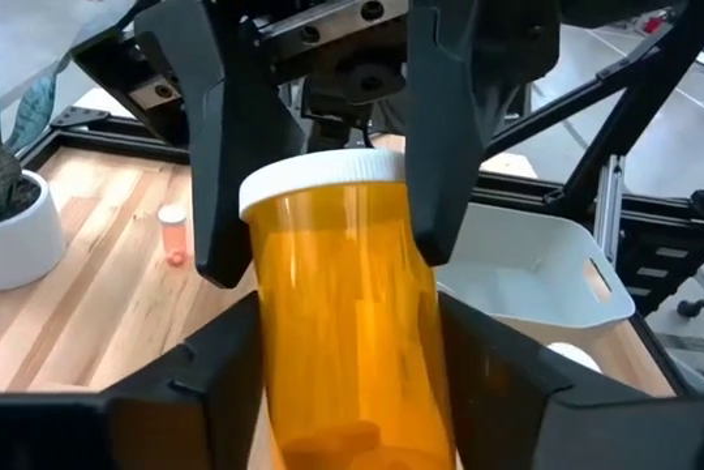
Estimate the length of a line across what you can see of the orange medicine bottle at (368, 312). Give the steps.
True span ≈ 3.6 cm
Edge pixels: (263, 328), (436, 303)
Span in the image = sqrt((436 - 263)^2 + (328 - 303)^2) = 175 px
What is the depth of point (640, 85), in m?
0.48
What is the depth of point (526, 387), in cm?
6.2
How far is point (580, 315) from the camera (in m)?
0.43
